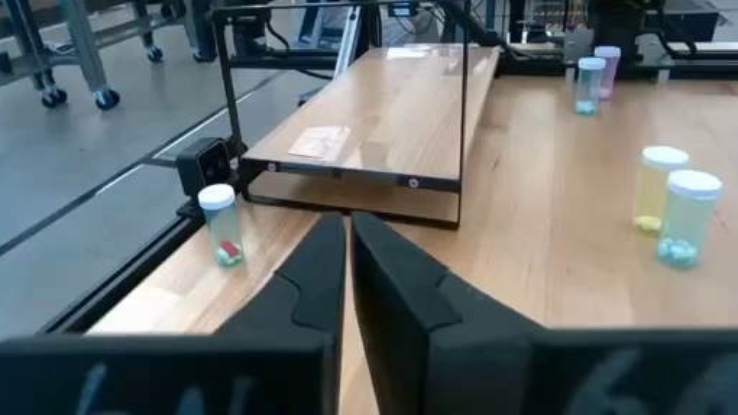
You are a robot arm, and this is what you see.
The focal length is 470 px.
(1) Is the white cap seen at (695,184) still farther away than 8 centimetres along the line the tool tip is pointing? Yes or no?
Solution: yes
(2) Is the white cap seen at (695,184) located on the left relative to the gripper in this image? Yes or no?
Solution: no
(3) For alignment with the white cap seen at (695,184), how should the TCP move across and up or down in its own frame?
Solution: 23.0 centimetres right / 6.4 centimetres down
